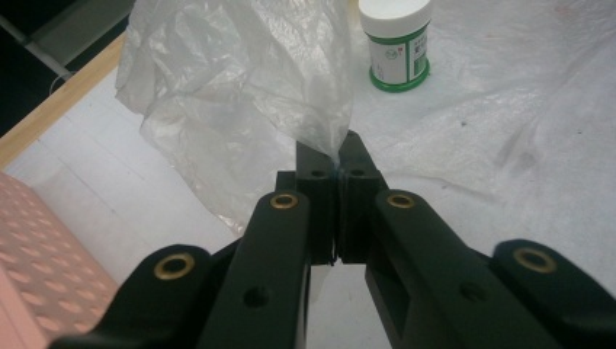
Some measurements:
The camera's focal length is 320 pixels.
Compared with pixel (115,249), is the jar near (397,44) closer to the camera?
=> Yes
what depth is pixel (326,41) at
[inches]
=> Somewhere near 4.5 inches.
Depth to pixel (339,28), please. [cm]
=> Roughly 11.6 centimeters.
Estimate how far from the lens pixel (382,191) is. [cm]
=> About 8.5 centimeters from the camera.
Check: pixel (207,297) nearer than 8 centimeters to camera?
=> Yes
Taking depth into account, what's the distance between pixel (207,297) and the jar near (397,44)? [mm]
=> Best guess: 166 millimeters.
